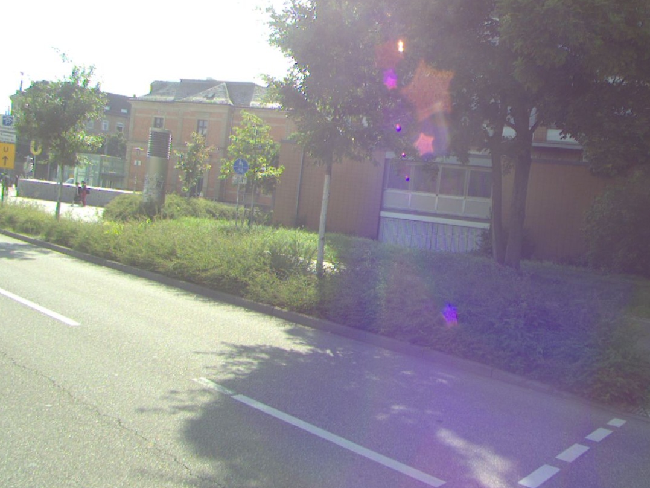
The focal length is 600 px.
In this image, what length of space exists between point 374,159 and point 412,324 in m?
3.31

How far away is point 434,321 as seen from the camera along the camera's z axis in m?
7.60

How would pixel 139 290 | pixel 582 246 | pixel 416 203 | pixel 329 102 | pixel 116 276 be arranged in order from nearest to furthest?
1. pixel 329 102
2. pixel 139 290
3. pixel 116 276
4. pixel 582 246
5. pixel 416 203

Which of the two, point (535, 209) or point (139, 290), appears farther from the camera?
point (535, 209)

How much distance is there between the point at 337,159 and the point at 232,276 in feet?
8.87

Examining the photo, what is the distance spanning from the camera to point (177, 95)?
6781 cm

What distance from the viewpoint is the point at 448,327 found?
24.1 feet

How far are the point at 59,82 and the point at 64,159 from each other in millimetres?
2168

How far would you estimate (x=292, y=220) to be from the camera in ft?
108

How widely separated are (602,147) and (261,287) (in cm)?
703

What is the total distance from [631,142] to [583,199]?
15.6 metres

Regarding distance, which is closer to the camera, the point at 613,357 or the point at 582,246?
the point at 613,357

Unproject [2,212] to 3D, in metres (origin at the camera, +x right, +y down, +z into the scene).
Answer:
(-10.03, -0.96, 20.55)

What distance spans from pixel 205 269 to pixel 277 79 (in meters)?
3.68

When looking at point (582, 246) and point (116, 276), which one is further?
point (582, 246)

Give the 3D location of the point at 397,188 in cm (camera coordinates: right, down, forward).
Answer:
(373, -276, 3026)

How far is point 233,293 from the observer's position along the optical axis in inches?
422

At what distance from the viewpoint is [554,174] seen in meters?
26.2

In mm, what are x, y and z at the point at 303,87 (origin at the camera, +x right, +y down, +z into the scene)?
(-300, -2347, 9397)

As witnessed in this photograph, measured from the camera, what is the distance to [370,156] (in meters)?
9.91

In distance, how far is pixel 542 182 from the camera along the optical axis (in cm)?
2648

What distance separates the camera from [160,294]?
10593mm

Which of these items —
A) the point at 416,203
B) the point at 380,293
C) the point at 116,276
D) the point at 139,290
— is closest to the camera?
the point at 380,293
